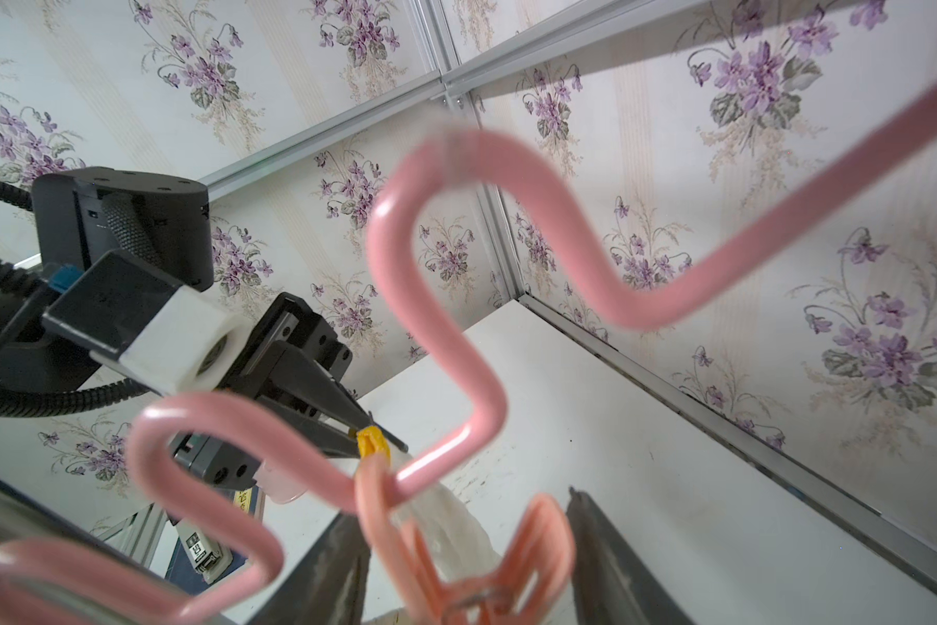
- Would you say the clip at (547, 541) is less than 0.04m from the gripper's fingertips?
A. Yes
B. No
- A
